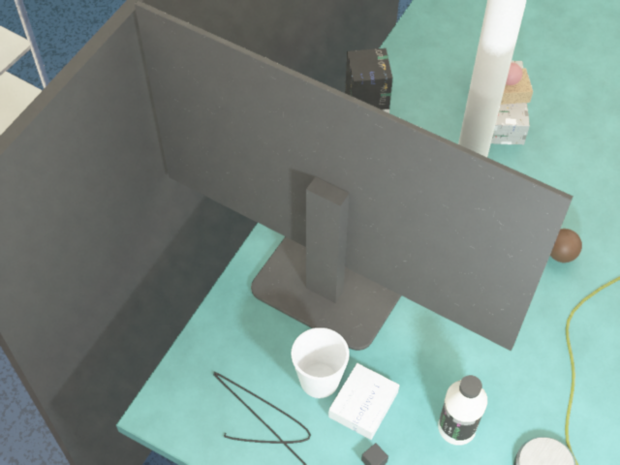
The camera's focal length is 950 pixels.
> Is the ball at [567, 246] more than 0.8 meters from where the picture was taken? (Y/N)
Y
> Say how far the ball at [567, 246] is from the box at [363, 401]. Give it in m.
0.42 meters
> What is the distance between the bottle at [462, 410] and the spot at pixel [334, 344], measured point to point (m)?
0.22 meters
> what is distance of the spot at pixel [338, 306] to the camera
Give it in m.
1.52 meters
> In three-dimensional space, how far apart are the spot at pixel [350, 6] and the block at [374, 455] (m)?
1.07 meters
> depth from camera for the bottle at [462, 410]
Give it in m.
1.32 meters
